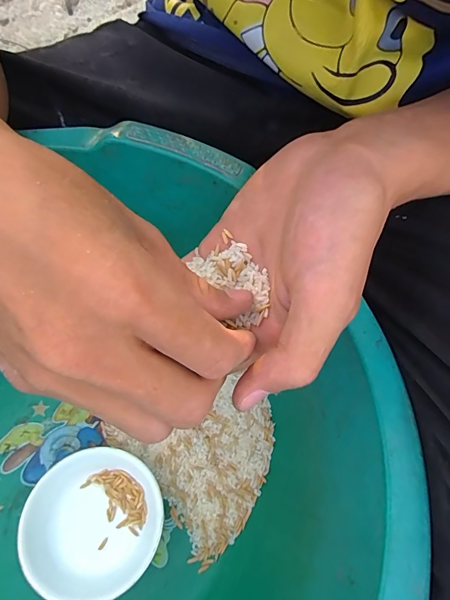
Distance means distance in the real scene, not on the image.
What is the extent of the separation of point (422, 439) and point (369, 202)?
10.8 centimetres

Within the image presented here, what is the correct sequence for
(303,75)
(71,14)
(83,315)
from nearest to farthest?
(83,315) → (303,75) → (71,14)

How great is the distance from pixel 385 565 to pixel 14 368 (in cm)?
15.6

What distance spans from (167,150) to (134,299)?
0.156 m

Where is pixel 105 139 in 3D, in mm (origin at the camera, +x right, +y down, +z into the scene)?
(-73, -99, 237)

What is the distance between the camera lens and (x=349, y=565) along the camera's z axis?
6.59 inches

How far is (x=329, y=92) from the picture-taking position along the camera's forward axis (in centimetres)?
25.9

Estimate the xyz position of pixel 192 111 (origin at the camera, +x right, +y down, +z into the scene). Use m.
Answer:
(-0.026, -0.154, 0.313)

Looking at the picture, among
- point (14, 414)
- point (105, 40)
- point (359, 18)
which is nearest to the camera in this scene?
point (359, 18)

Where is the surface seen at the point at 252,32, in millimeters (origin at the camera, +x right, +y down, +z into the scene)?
(19, -188, 270)

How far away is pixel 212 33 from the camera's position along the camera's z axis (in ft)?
1.024

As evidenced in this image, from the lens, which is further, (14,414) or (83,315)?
(14,414)

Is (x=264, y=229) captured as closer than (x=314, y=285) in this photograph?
No

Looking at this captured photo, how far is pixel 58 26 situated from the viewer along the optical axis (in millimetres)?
544

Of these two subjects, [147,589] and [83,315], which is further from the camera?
[147,589]

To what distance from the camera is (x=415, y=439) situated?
174 millimetres

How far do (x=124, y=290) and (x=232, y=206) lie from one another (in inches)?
4.32

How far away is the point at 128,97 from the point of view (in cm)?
30.7

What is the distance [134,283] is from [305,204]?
8.0 cm

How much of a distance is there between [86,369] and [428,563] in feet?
0.488

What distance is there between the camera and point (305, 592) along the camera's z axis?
7.39 inches

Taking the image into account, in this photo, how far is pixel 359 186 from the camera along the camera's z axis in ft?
0.479

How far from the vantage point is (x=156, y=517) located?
24.8 cm
